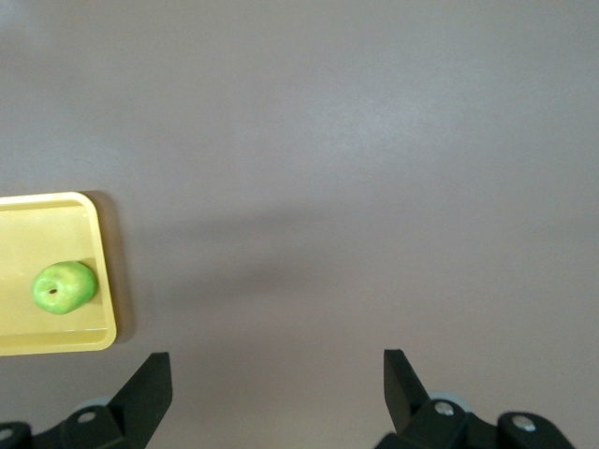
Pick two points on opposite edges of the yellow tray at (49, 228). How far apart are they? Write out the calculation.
Real size ≈ 26.3 cm
Edge pixels: (50, 194), (58, 351)
Size in pixels = √((58 - 50)² + (351 - 194)²) = 157 px
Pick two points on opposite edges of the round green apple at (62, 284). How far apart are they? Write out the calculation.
Real size ≈ 7.6 cm
Edge pixels: (54, 263), (73, 309)
Size in pixels = √((73 - 54)² + (309 - 263)²) = 50 px
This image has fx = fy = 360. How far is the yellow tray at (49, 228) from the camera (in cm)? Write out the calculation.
Depth = focal length · real size / size in pixels = 360 · 26.3 / 157 = 60.3 cm
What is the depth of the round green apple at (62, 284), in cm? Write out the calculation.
Depth = focal length · real size / size in pixels = 360 · 7.6 / 50 = 54.7 cm
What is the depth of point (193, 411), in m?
0.638
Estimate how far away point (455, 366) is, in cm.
59.9
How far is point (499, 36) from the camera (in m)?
0.512
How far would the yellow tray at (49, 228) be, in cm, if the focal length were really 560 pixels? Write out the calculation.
Depth = focal length · real size / size in pixels = 560 · 26.3 / 157 = 93.8 cm
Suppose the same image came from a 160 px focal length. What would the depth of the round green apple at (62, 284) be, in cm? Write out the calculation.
Depth = focal length · real size / size in pixels = 160 · 7.6 / 50 = 24.3 cm
